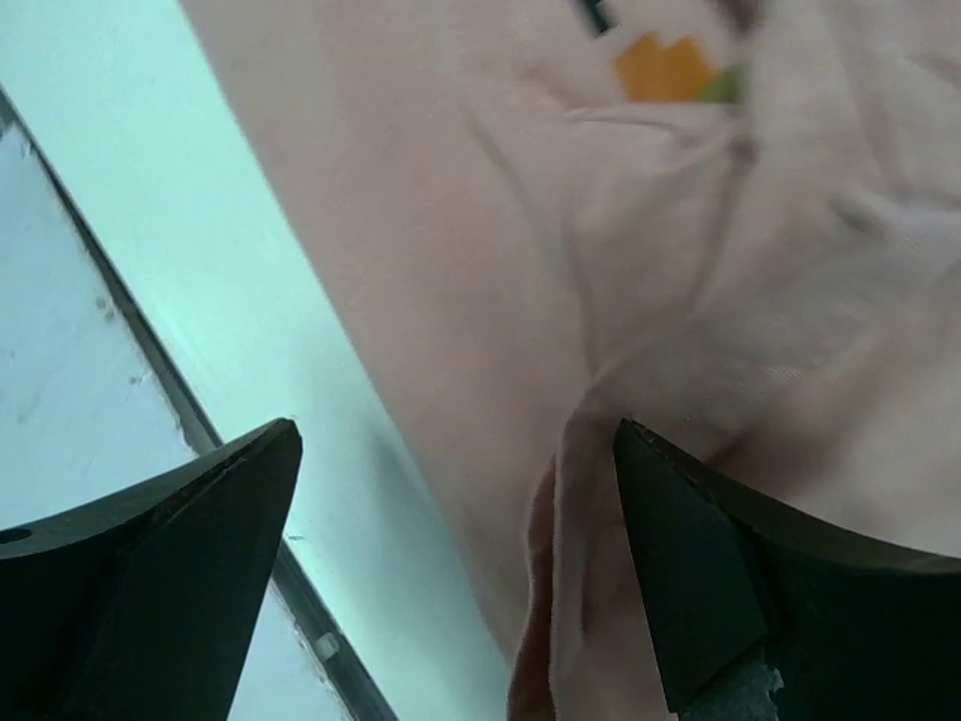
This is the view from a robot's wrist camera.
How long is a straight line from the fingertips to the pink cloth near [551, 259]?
My estimate: 5.8 cm.
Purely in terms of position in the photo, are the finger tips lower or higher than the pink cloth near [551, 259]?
The finger tips are lower in the photo.
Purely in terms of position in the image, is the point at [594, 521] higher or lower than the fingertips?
The point at [594, 521] is lower in the image.
